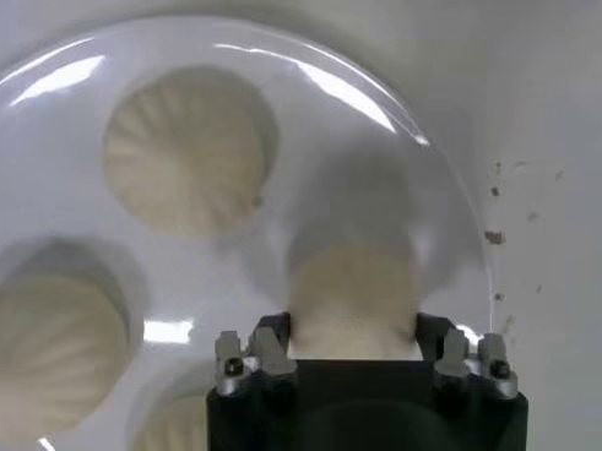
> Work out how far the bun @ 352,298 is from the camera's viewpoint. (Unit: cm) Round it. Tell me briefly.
In this image, the depth of the bun @ 352,298 is roughly 22 centimetres.
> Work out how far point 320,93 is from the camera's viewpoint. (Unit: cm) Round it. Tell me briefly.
In this image, the depth of point 320,93 is roughly 22 centimetres.
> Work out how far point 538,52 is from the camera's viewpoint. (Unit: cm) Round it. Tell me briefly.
In this image, the depth of point 538,52 is roughly 25 centimetres.
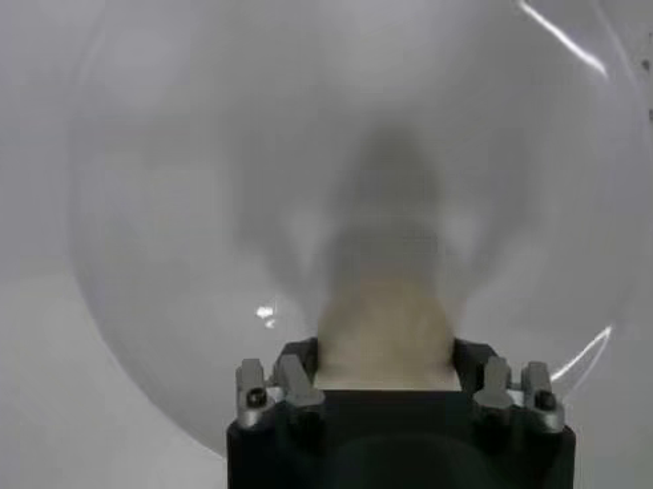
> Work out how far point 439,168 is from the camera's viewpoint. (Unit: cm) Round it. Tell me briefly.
In this image, the depth of point 439,168 is roughly 24 centimetres.
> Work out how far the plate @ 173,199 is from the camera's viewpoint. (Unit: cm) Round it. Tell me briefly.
In this image, the depth of the plate @ 173,199 is roughly 25 centimetres.
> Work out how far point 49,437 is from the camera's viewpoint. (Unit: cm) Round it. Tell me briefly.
In this image, the depth of point 49,437 is roughly 26 centimetres.
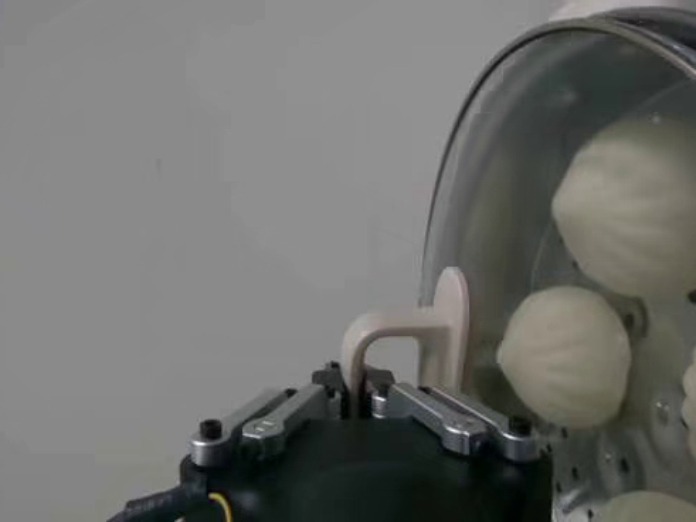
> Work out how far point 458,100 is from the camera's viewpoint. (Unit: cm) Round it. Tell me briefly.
In this image, the depth of point 458,100 is roughly 47 centimetres.
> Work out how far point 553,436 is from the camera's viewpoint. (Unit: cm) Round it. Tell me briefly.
In this image, the depth of point 553,436 is roughly 30 centimetres.
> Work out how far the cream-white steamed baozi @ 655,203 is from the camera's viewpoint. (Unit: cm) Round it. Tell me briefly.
In this image, the depth of the cream-white steamed baozi @ 655,203 is roughly 18 centimetres.
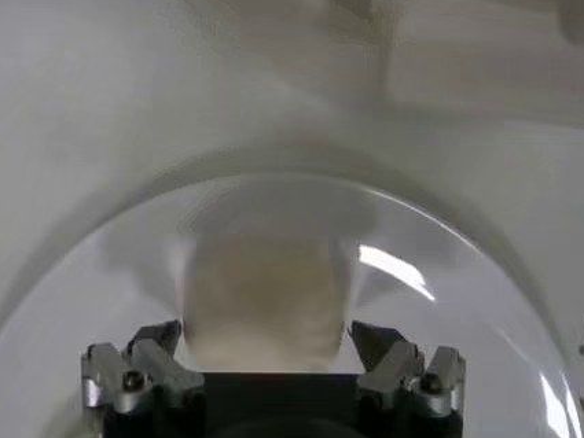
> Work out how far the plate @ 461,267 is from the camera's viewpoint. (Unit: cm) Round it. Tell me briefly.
In this image, the depth of the plate @ 461,267 is roughly 23 centimetres.
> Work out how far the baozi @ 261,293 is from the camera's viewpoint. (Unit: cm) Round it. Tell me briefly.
In this image, the depth of the baozi @ 261,293 is roughly 23 centimetres.
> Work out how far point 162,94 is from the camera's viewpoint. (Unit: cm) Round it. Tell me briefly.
In this image, the depth of point 162,94 is roughly 24 centimetres.
